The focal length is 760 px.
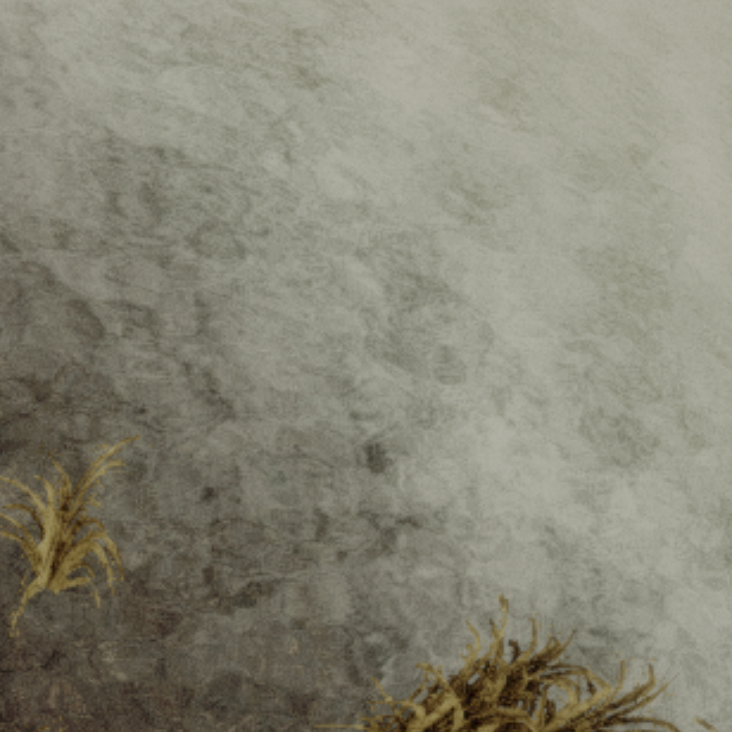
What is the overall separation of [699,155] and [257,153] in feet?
25.8

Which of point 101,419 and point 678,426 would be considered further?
point 678,426

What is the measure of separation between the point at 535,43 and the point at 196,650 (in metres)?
10.1

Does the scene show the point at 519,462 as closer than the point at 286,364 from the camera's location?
No

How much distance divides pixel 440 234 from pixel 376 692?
475 cm

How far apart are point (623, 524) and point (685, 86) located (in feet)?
31.4

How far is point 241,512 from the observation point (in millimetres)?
5388

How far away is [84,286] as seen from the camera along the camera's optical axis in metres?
5.95

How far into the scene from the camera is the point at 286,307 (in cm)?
662

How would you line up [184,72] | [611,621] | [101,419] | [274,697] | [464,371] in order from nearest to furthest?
[274,697] < [101,419] < [611,621] < [464,371] < [184,72]

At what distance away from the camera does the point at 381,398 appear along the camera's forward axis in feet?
21.3

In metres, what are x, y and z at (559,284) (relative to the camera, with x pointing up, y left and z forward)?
(0.91, -2.23, 8.47)

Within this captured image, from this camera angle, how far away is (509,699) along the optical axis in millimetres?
4133

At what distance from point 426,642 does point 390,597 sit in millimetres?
413

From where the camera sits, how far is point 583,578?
6247 mm

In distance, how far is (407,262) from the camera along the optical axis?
7587 mm

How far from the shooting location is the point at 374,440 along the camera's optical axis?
6.19 m

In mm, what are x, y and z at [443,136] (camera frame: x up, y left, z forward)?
(2657, -963, 9087)

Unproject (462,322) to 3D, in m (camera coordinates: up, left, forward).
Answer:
(0.41, -0.98, 7.44)

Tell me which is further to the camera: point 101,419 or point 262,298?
point 262,298

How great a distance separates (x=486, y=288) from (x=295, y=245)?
2.04 m

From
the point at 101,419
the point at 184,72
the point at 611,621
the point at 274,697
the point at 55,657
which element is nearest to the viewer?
the point at 55,657

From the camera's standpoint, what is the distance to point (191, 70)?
783 centimetres
